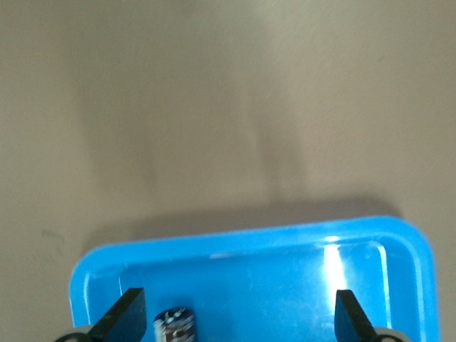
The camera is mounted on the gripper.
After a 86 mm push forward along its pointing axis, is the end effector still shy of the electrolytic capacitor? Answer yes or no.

no

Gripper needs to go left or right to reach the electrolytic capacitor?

left

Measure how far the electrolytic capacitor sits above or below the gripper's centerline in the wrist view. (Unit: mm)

44 mm down

